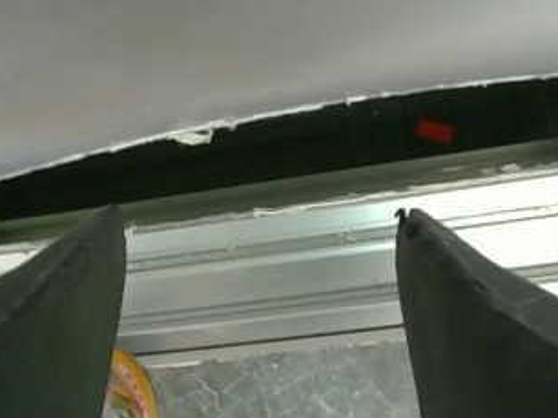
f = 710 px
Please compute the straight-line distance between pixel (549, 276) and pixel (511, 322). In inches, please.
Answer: 9.2
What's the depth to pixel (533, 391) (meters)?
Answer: 0.075
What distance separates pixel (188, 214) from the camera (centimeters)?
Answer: 34.7
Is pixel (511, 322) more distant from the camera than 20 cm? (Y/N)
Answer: N
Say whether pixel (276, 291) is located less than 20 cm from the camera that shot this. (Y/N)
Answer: N
